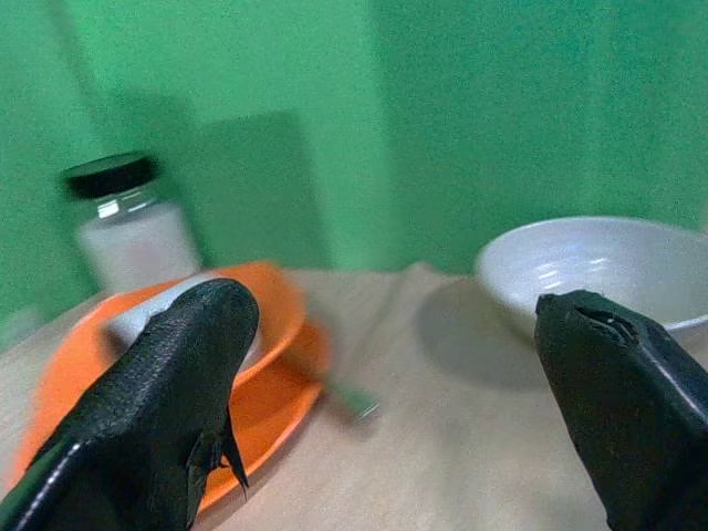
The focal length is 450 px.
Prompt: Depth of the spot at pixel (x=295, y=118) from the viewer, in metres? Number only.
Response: 0.454

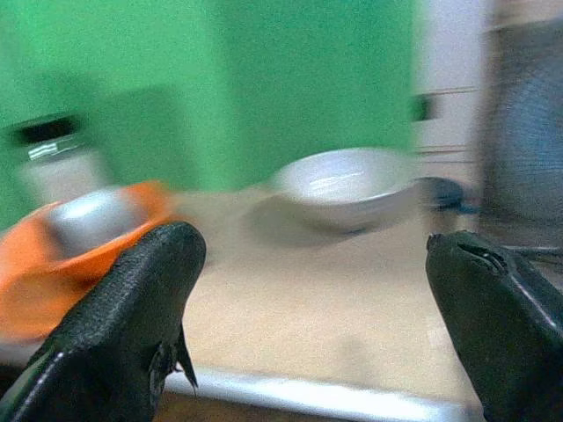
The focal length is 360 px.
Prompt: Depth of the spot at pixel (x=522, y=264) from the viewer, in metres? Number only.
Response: 0.074

